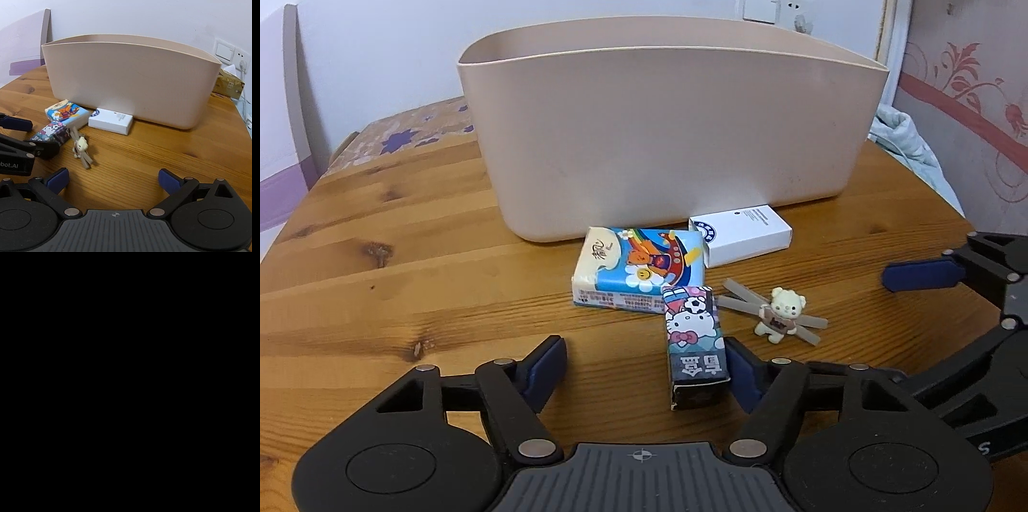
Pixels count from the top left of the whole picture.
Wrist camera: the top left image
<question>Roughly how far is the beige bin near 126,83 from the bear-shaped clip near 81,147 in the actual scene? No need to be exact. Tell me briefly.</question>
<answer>About 10cm apart.</answer>
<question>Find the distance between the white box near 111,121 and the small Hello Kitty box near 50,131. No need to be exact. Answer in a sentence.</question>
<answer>That's roughly 8cm.</answer>
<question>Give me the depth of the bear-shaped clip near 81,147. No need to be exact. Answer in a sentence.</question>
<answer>That's 15cm.</answer>
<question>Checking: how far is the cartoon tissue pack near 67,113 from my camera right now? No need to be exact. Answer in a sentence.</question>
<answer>It's about 20cm away.</answer>
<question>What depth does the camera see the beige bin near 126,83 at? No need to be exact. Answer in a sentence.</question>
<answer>It's roughly 18cm from the lens.</answer>
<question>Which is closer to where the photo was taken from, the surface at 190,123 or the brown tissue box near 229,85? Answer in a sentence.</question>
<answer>That would be the surface at 190,123.</answer>
